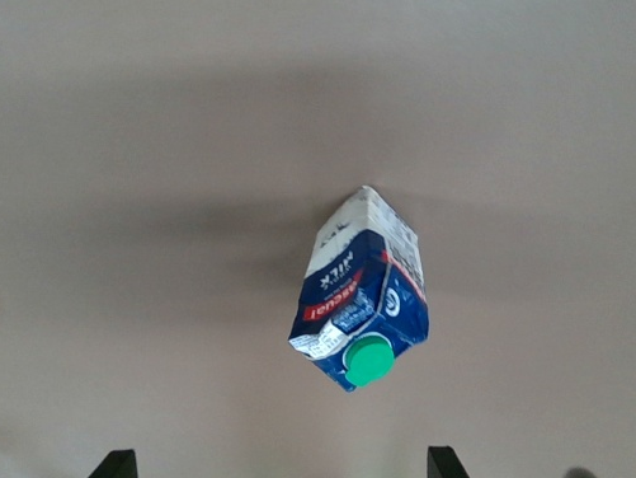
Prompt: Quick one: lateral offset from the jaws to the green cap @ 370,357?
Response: Measured sideways from the fingers, the position of the green cap @ 370,357 is 48 millimetres to the right.

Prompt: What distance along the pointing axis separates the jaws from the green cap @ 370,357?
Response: Along the gripper's pointing direction, the green cap @ 370,357 lies ahead of the fingertips by 157 millimetres.

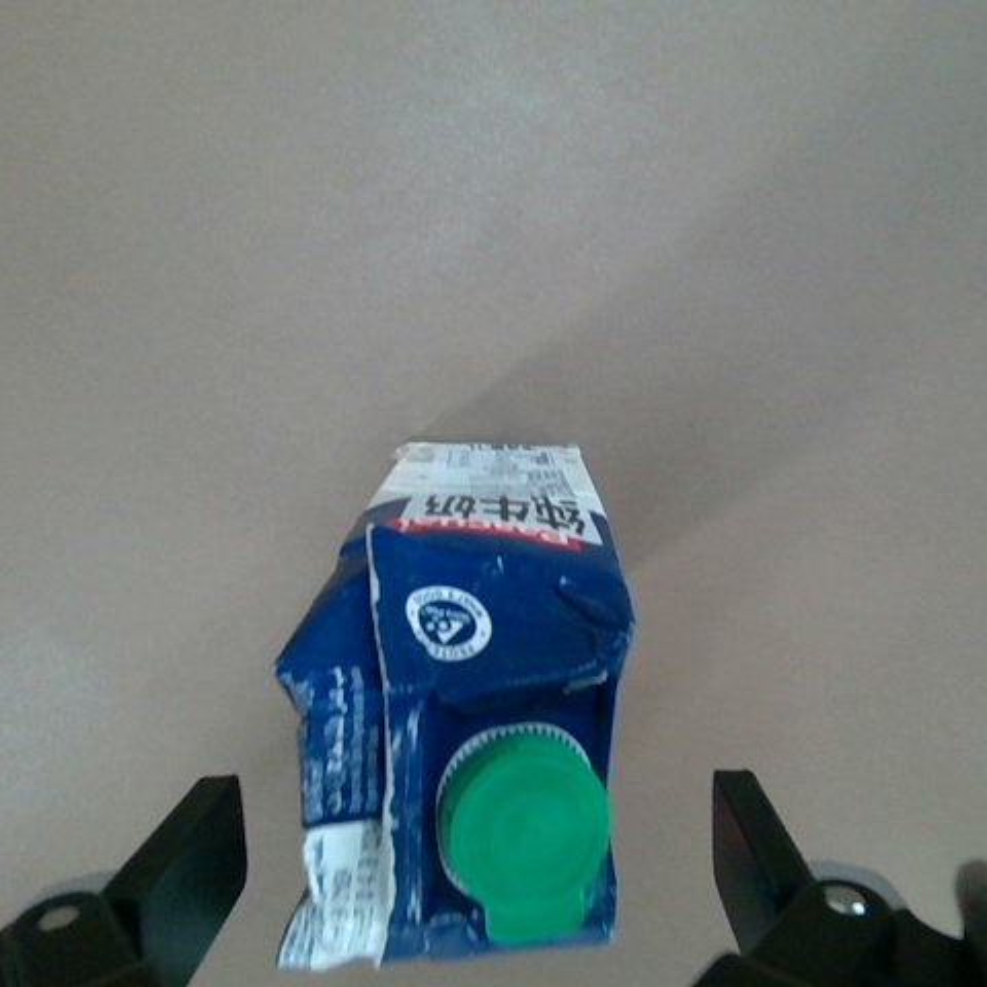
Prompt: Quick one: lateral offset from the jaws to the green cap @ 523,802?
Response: Measured sideways from the fingers, the position of the green cap @ 523,802 is 9 millimetres to the right.

